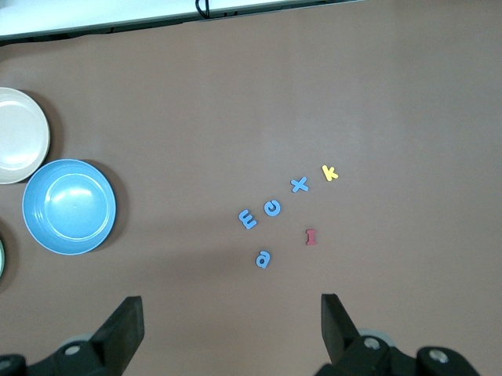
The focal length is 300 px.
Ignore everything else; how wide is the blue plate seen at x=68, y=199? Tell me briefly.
Looks like 196 millimeters.
